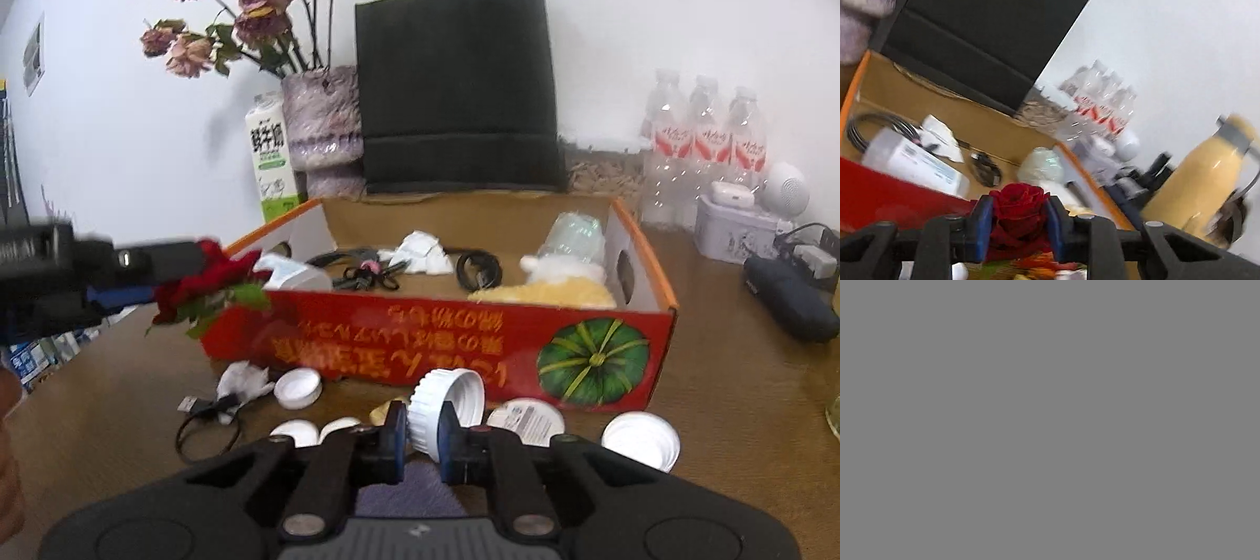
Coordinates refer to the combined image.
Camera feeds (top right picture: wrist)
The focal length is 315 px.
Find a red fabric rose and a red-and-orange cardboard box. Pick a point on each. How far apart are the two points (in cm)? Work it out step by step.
Red fabric rose: at (1019, 214), depth: about 13.4 cm
Red-and-orange cardboard box: at (889, 193), depth: about 19.0 cm
Difference across the image: about 8.6 cm
Depth difference = 19.0 - 13.4 = 5.6 cm
Total distance = sqrt(difference across the image^2 + depth difference^2) = sqrt(8.6^2 + 5.6^2) = 10.3 cm
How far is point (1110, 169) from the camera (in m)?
0.666
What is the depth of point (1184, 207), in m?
0.564
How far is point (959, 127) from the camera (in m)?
0.442
